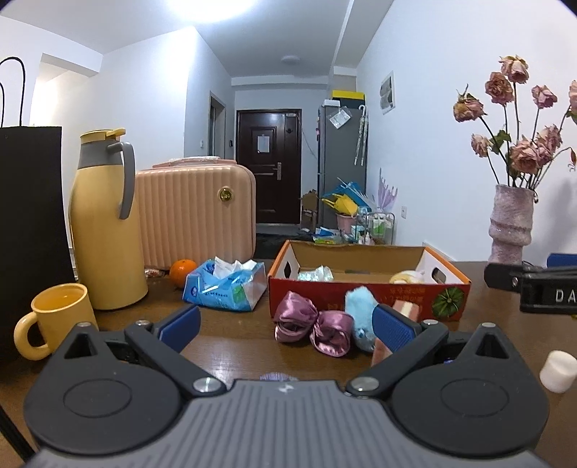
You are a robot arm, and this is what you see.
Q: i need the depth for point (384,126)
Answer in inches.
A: approx. 90.8 inches
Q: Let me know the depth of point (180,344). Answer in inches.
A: approx. 4.3 inches
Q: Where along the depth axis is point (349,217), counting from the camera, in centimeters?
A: approx. 266.5 centimeters
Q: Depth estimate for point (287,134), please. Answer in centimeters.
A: approx. 465.0 centimeters
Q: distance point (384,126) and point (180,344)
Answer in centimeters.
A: approx. 266.3 centimeters
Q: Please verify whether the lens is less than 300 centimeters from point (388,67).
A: yes
